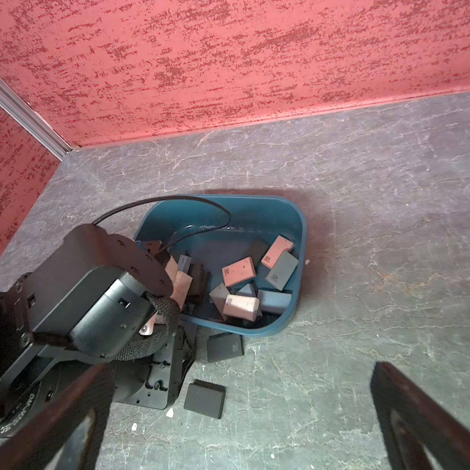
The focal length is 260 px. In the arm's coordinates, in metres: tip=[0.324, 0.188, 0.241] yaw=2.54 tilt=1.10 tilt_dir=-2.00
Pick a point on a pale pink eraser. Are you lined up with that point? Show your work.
Pale pink eraser: at (283, 245)
Going straight down, the gripper lands at: (313, 412)
Offset right in the image: about -0.013 m
Offset up in the image: about 0.180 m
Image right, in the arm's axes = (cos(yaw), sin(yaw)) = (cos(2.54), sin(2.54)) = (-0.824, 0.566)
Image up, in the arm's axes = (-sin(yaw), cos(yaw)) = (-0.566, -0.824)
Move = offset right * image right + offset up * image up = -0.013 * (-0.824, 0.566) + 0.180 * (-0.566, -0.824) = (-0.091, -0.156) m
New position = tip + move = (0.324, 0.188) + (-0.091, -0.156) = (0.233, 0.032) m
Distance to move = sqrt((-0.091)^2 + (-0.156)^2) = 0.181 m
Lined up (within 0.02 m)? 0.181 >= 0.02, so no
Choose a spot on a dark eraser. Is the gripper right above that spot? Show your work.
Dark eraser: at (205, 397)
Going straight down, the gripper lands at: (313, 412)
Offset right in the image: about -0.119 m
Offset up in the image: about 0.013 m
Image right, in the arm's axes = (cos(yaw), sin(yaw)) = (cos(2.54), sin(2.54)) = (-0.824, 0.566)
Image up, in the arm's axes = (-sin(yaw), cos(yaw)) = (-0.566, -0.824)
Move = offset right * image right + offset up * image up = -0.119 * (-0.824, 0.566) + 0.013 * (-0.566, -0.824) = (0.091, -0.078) m
New position = tip + move = (0.324, 0.188) + (0.091, -0.078) = (0.415, 0.110) m
Distance to move = sqrt(0.091^2 + (-0.078)^2) = 0.120 m
Lined up (within 0.02 m)? 0.120 >= 0.02, so no
